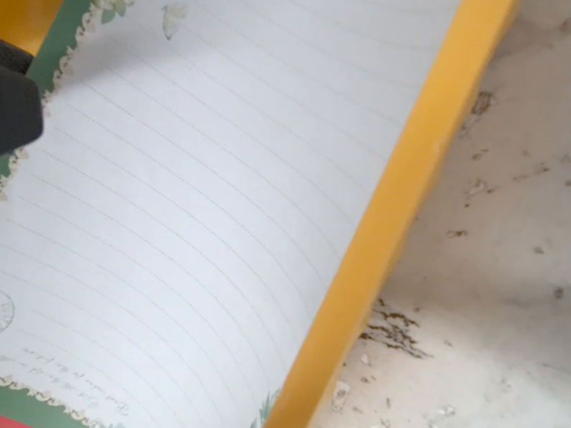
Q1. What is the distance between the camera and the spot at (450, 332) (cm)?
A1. It's roughly 15.0 cm from the lens.

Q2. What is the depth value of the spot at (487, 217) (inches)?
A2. Its depth is about 5.9 in.

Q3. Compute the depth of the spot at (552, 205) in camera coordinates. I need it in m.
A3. Maybe 0.142 m.

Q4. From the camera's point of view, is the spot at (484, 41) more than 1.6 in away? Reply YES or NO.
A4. YES

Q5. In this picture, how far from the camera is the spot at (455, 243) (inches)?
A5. That's 6.0 in.

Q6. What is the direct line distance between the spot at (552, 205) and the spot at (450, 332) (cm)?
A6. Just about 4.5 cm.

